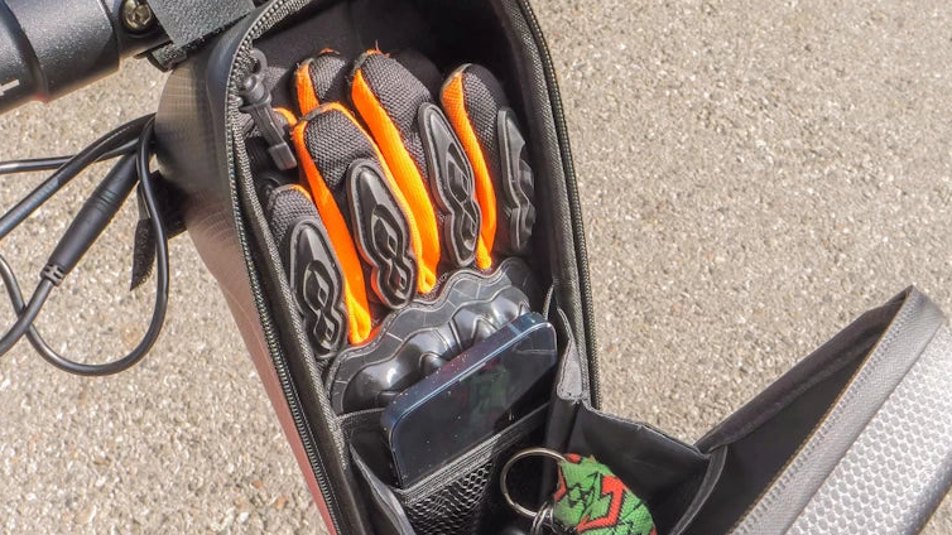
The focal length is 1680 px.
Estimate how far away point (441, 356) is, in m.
0.65
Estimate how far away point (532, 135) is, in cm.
65.0
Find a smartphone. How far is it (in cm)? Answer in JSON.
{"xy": [470, 398], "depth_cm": 63.9}
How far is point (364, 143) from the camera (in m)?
0.61
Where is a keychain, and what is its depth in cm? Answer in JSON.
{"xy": [592, 528], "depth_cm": 61.0}
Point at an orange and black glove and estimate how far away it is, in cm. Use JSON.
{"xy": [405, 179], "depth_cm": 63.1}
